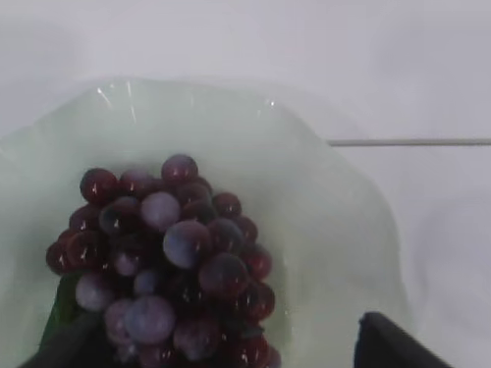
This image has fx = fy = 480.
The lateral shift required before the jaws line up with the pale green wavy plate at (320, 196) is 4.6 centimetres to the right.
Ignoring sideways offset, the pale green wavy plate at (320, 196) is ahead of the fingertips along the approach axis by 12.9 centimetres.
